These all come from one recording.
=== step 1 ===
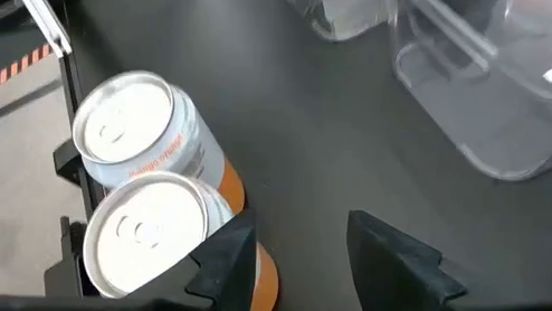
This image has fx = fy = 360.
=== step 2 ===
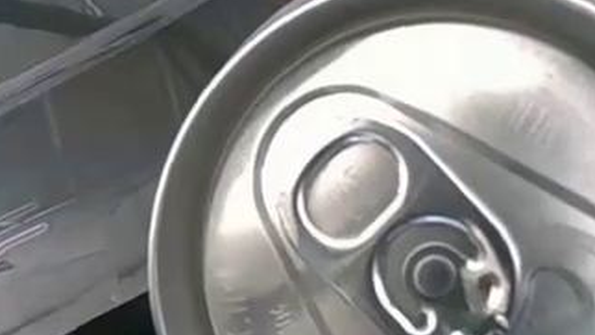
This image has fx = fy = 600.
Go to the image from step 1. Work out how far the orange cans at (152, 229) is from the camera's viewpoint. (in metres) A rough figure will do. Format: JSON {"result_m": 0.15}
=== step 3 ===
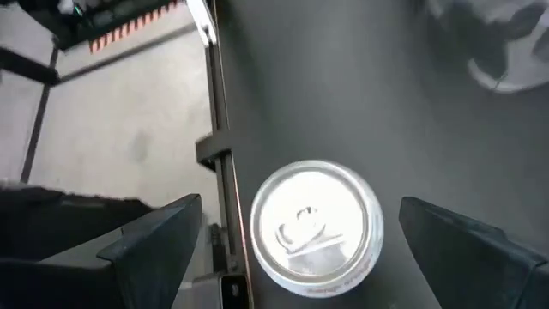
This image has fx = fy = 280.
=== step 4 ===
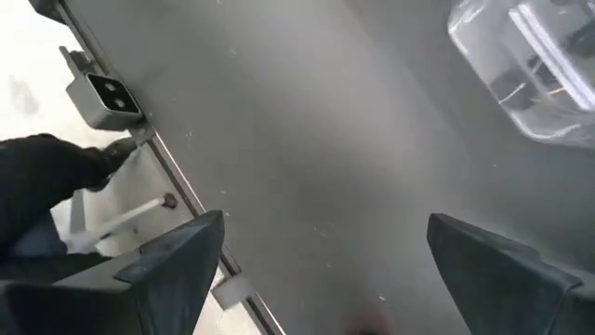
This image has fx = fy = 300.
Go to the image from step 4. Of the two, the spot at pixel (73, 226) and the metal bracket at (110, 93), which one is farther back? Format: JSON {"result": "spot at pixel (73, 226)"}
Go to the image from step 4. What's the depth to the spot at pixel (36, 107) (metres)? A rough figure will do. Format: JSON {"result_m": 1.28}
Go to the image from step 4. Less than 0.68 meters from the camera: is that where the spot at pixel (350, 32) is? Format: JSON {"result": true}
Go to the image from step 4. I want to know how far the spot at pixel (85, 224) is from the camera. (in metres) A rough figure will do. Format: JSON {"result_m": 1.27}
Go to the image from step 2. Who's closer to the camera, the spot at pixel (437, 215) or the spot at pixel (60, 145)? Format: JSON {"result": "spot at pixel (437, 215)"}
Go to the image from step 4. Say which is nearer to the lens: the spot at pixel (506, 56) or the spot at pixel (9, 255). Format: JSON {"result": "spot at pixel (506, 56)"}
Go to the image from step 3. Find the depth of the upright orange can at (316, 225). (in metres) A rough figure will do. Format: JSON {"result_m": 0.13}
